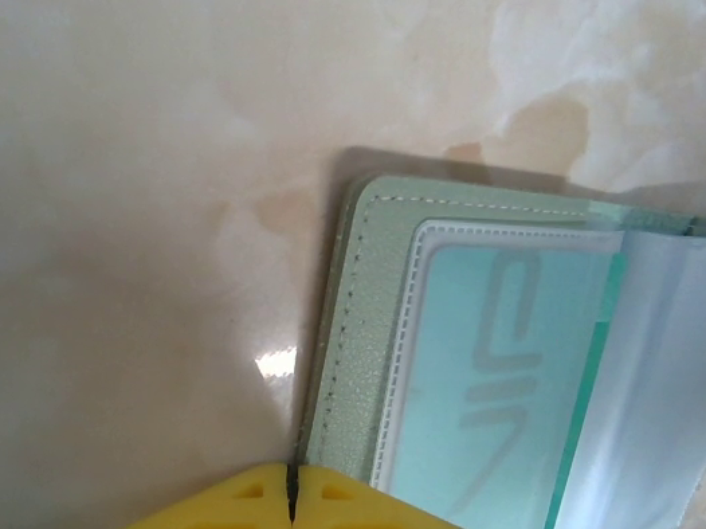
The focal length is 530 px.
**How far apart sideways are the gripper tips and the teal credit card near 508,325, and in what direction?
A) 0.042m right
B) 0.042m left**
A

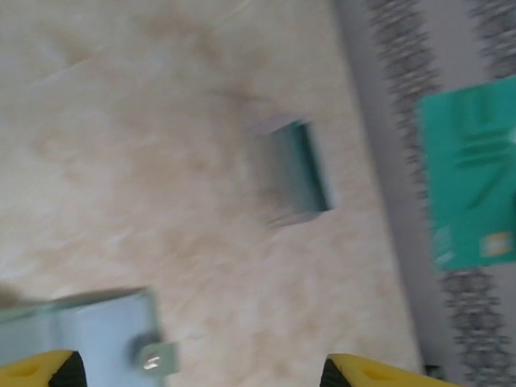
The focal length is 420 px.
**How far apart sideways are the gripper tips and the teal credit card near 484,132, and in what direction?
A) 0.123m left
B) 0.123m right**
B

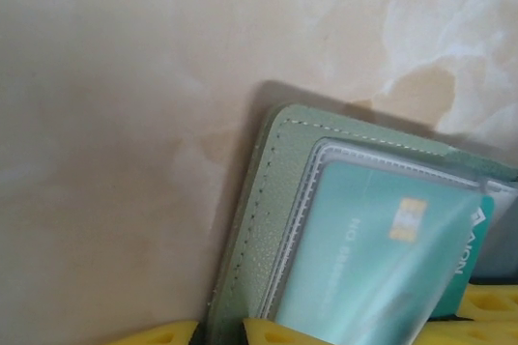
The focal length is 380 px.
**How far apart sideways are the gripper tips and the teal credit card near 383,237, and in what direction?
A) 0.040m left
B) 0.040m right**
B

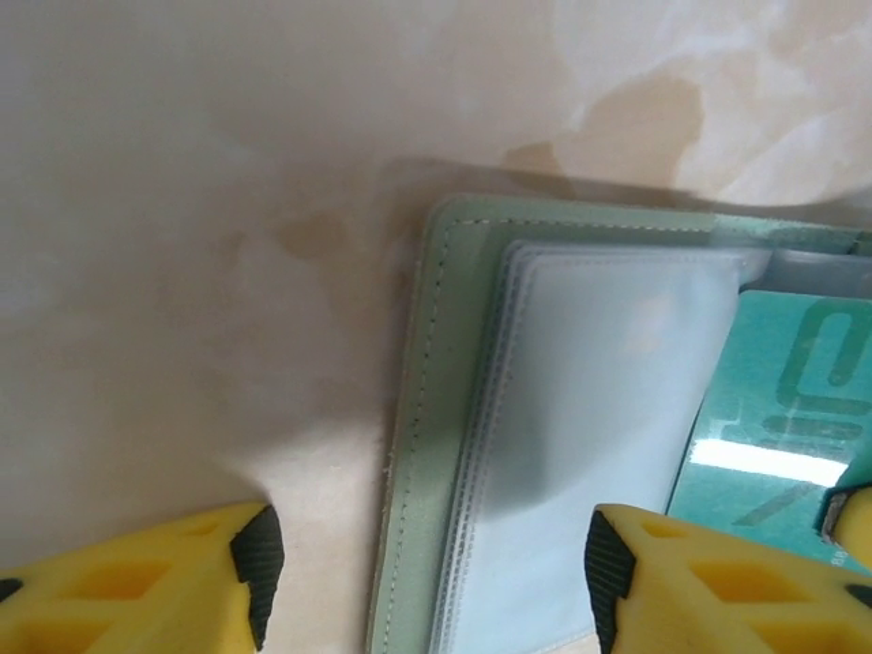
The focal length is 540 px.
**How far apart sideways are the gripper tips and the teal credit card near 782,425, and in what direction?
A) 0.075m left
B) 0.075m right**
B

